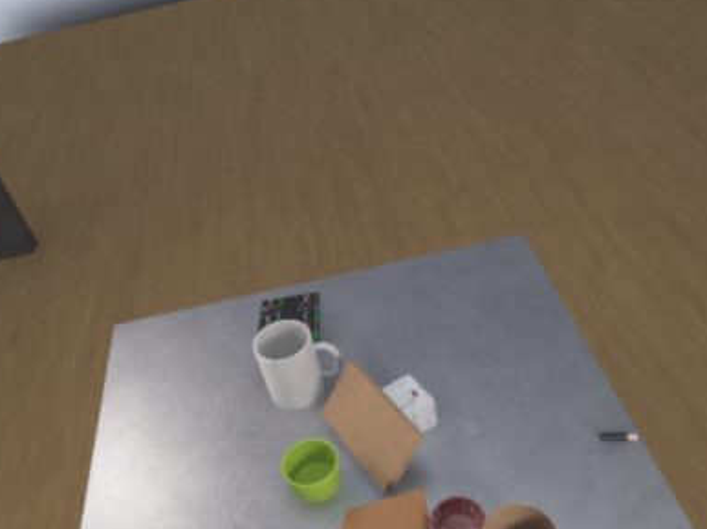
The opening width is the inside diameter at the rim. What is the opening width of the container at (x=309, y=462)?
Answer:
Approximately 0.069 m.
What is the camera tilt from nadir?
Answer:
Approximately 52°.
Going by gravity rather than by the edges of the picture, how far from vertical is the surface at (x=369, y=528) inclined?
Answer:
Approximately 58°.
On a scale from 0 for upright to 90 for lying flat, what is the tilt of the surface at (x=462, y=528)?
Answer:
Approximately 89°.
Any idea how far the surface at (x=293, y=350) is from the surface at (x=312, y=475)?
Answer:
Approximately 0.207 m.
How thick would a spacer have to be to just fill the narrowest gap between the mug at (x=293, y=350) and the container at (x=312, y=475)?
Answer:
Approximately 0.096 m.
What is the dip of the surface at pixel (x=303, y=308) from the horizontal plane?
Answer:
Approximately 8°.
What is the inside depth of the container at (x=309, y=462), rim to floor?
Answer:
Approximately 0.042 m.
